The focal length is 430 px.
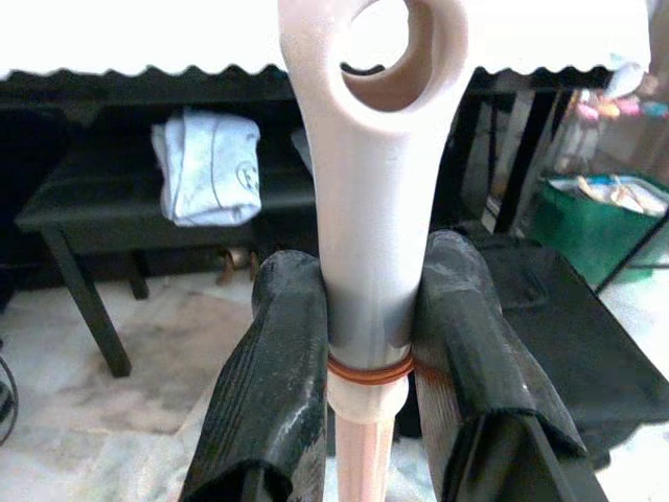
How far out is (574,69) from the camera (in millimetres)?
745

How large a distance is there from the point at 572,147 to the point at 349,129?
1606 mm

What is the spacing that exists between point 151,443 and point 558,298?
0.88 m

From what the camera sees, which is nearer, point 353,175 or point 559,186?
point 353,175

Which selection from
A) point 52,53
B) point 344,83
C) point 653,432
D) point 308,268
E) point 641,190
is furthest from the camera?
point 641,190

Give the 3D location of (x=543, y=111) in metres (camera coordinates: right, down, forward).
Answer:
(0.434, -0.289, 0.886)

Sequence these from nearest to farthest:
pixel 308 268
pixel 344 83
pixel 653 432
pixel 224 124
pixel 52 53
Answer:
pixel 344 83 → pixel 308 268 → pixel 52 53 → pixel 224 124 → pixel 653 432

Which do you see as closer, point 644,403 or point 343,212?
point 343,212

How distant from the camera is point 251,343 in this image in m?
0.07

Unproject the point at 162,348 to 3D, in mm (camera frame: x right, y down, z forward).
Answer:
(-418, 240, 993)

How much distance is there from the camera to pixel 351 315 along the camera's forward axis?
8.5 cm

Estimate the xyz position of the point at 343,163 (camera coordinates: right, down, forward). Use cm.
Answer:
(0.1, -1.3, 6.6)

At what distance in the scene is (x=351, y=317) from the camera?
0.09 metres

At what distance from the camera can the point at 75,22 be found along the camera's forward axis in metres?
0.56

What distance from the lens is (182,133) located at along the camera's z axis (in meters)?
0.70

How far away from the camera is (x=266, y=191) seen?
0.71 m

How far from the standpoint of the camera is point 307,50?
5.9cm

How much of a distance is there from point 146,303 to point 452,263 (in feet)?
3.79

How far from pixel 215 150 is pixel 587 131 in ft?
4.17

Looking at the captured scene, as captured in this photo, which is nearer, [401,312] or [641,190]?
[401,312]

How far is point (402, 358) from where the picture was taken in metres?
0.10

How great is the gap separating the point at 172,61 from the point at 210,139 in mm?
134

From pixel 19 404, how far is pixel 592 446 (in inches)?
43.70
